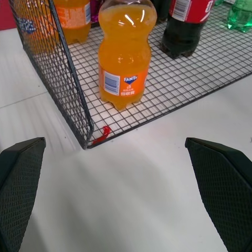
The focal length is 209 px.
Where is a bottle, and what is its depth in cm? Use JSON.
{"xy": [125, 52], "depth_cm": 22.2}
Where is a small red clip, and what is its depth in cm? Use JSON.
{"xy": [106, 130], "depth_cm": 26.7}
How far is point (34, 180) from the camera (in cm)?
8.8
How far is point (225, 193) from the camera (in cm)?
7.2
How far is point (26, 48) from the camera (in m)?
0.369
